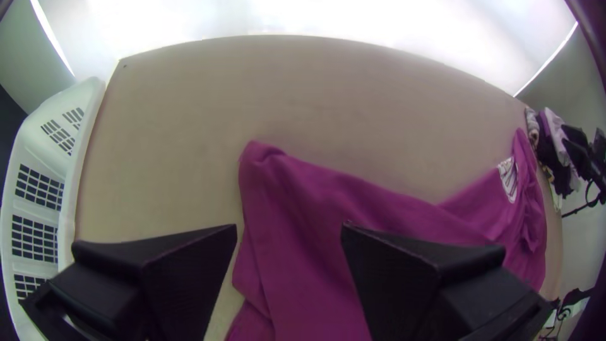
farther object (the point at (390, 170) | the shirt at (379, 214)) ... the point at (390, 170)
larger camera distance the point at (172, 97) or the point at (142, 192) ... the point at (172, 97)
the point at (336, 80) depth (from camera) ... 10 in
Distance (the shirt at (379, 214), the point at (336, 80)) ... 7 in
